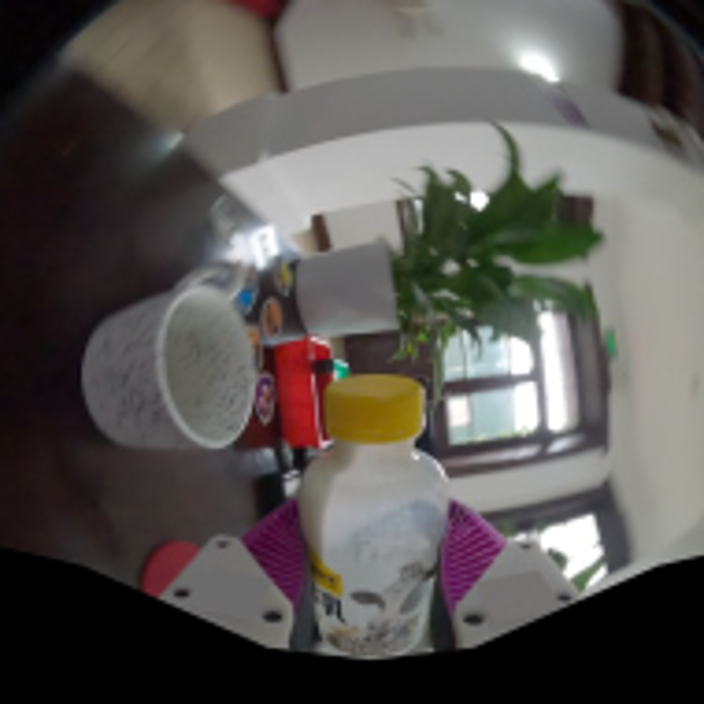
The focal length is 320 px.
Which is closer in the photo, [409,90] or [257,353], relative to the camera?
[257,353]

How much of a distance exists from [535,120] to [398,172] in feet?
2.009

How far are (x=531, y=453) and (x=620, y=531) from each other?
1.464 metres

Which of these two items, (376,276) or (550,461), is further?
(550,461)

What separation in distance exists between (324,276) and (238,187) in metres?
0.908

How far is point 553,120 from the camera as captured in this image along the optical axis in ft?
2.523

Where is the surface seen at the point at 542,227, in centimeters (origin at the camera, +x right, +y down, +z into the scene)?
(23.7, -16.1, 33.6)

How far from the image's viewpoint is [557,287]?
43.4 cm

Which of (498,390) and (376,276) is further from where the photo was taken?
(498,390)

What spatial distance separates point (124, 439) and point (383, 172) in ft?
4.295

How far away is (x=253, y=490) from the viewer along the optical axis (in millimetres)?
312

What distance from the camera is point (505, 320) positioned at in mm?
414

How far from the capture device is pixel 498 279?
0.371m

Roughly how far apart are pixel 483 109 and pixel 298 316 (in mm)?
1032

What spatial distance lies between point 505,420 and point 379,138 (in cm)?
327.0

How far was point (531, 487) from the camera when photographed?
2.836 meters

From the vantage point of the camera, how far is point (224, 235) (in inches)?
12.62

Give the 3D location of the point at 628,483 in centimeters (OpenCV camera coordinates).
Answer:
(320.1, 150.9, 246.1)

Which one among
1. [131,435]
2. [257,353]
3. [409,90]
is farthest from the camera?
[409,90]

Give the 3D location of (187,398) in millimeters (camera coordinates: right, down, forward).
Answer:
(-118, 32, 208)

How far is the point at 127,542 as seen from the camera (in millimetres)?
139

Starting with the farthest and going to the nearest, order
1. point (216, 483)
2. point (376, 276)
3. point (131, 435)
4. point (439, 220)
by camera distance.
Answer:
1. point (376, 276)
2. point (439, 220)
3. point (216, 483)
4. point (131, 435)

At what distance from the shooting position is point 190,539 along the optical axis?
19.9 centimetres
